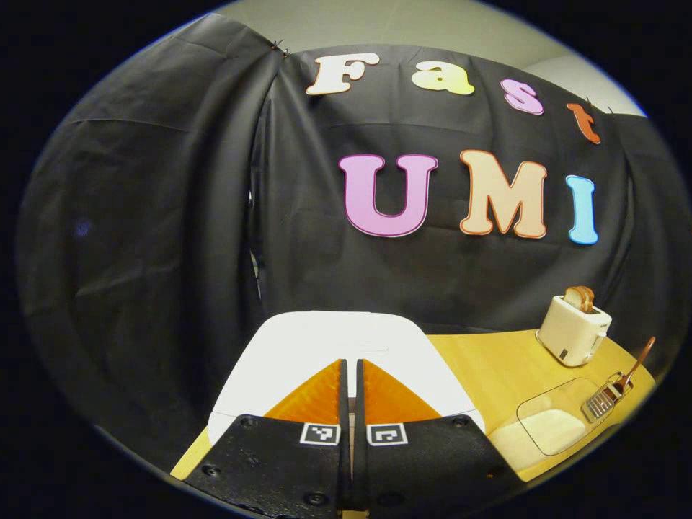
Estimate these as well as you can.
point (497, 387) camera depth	13 inches
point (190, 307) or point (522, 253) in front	Point (190, 307)
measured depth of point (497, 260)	23 inches
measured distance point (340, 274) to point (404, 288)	8 inches
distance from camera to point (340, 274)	27 inches
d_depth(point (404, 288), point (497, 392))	14 inches
